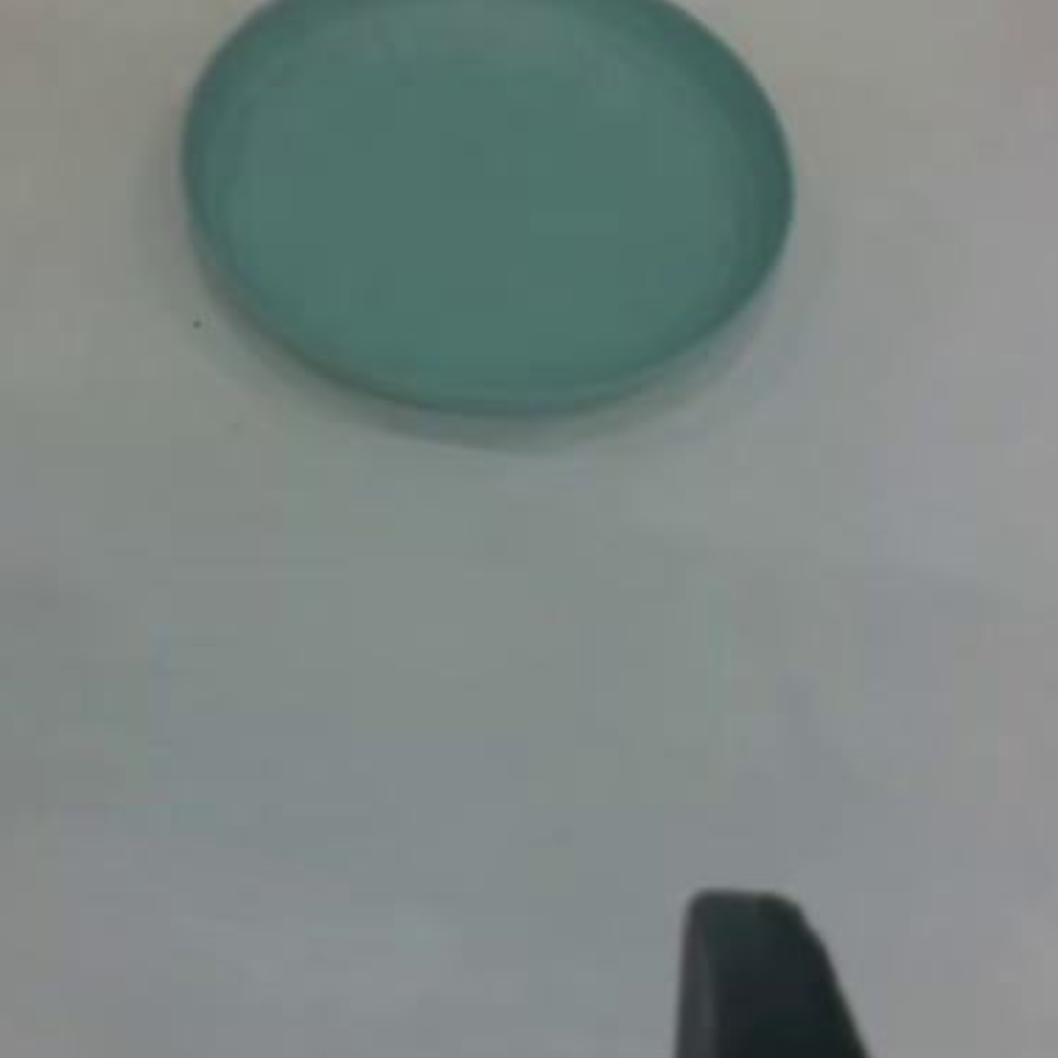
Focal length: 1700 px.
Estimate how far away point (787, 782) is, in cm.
48.3
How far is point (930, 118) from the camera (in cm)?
62.2
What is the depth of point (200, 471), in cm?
53.5
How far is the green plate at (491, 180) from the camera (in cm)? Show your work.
Physical size ~ 20.5 cm
Opposite edges: (186, 181), (790, 181)
Size in the image = 790 - 186 = 604 px
Depth = focal length * physical size / size in the image = 1700 * 20.5 / 604 = 57.7 cm
